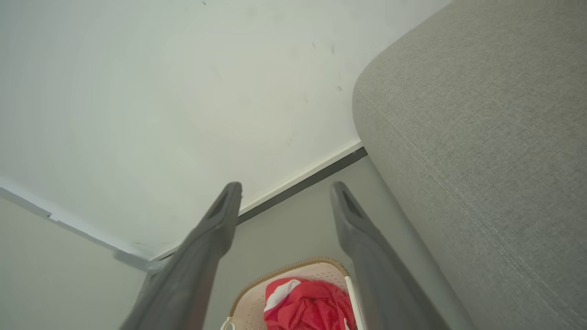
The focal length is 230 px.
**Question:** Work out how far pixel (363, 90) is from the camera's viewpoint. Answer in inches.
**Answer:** 15.8

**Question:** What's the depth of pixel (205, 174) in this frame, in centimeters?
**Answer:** 74.8

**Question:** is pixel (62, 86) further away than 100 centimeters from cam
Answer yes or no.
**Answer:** no

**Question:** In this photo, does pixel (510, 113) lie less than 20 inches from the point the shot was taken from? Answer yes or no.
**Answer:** yes

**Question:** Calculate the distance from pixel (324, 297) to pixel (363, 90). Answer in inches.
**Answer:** 16.6

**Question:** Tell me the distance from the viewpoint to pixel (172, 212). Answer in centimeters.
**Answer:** 85.8

